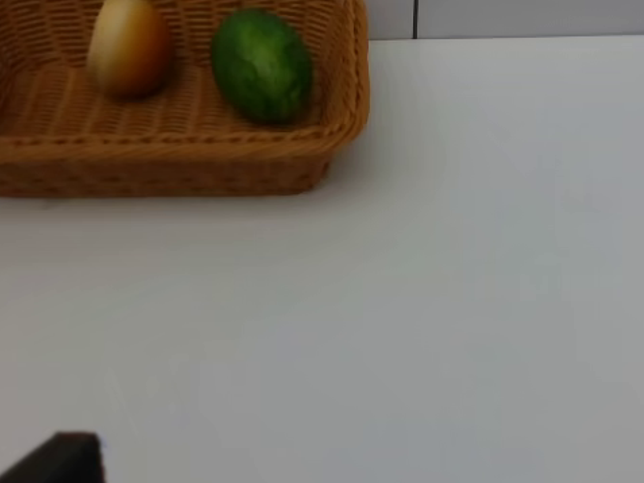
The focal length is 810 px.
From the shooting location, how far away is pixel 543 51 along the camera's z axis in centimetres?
66.8

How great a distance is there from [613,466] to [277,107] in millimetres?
314

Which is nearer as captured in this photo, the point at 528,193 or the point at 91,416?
the point at 91,416

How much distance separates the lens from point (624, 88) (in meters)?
0.627

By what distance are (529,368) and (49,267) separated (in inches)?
11.71

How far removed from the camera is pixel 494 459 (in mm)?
405

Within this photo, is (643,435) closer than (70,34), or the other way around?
(643,435)

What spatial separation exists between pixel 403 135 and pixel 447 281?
0.482 feet

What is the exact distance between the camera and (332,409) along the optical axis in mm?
431

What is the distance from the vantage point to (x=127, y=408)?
17.27 inches

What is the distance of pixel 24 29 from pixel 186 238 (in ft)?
0.773

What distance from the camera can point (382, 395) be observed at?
435mm

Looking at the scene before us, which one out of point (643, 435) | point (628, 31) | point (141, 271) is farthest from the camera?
point (628, 31)

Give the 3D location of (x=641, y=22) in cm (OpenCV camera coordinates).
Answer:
(26.4, -18.1, 67.0)

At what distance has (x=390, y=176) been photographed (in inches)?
22.25

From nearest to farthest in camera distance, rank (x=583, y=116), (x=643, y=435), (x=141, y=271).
(x=643, y=435) < (x=141, y=271) < (x=583, y=116)

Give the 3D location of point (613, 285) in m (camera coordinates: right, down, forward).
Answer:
(0.176, 0.026, 0.484)

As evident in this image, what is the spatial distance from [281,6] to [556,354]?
0.345m

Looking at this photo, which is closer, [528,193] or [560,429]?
[560,429]

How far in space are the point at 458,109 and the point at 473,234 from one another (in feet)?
0.444

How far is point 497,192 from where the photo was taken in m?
0.548

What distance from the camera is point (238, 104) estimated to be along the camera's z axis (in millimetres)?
570

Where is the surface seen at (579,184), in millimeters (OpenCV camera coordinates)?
(176, -39, 550)
